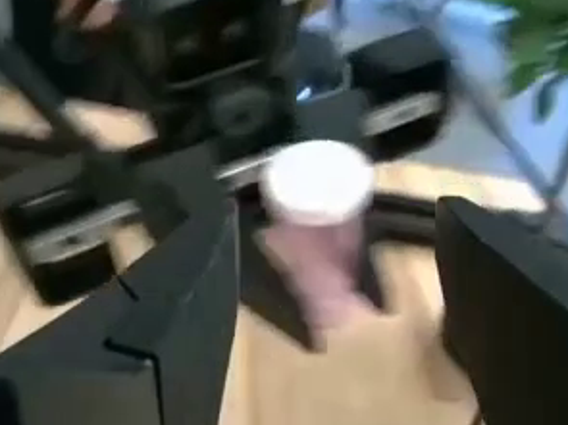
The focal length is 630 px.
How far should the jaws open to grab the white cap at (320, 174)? The span of the white cap at (320, 174) from edge to edge is 0.029 meters.
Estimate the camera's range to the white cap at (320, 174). As far as I can tell, the white cap at (320, 174) is 0.169 meters from the camera.
